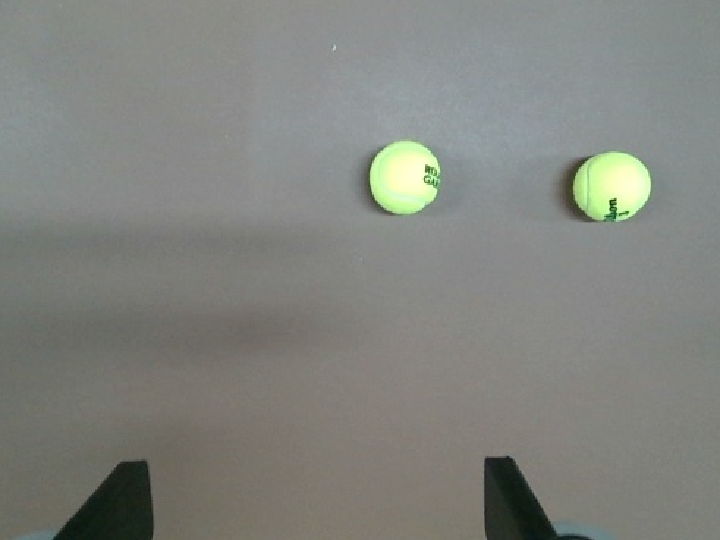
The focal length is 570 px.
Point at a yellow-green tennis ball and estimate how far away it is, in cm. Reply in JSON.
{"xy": [405, 168], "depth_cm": 51.4}
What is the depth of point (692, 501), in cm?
63.8
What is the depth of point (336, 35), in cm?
55.1
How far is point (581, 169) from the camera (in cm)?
54.9
